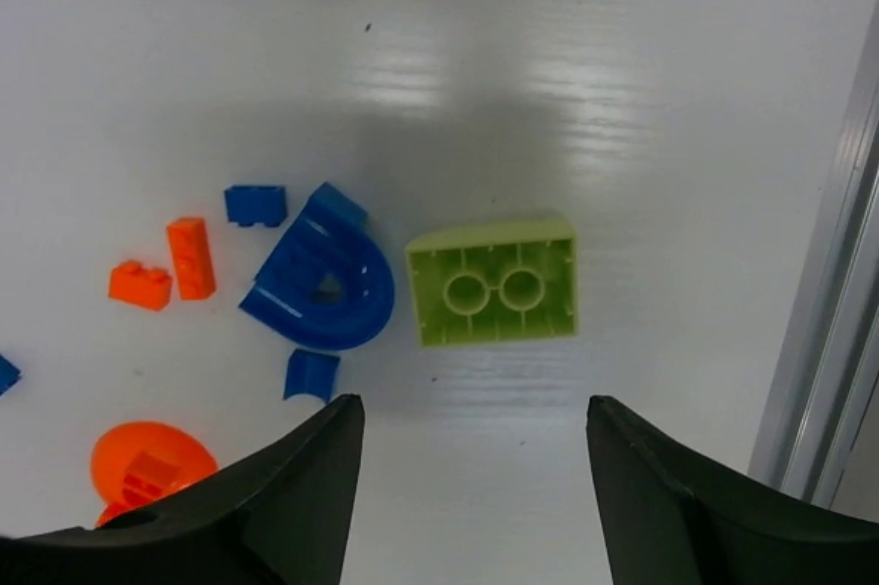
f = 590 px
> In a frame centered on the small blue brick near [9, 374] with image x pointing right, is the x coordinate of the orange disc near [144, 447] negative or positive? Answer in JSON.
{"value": "positive"}
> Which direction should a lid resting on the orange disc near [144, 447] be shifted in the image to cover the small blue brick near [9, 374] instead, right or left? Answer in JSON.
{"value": "left"}
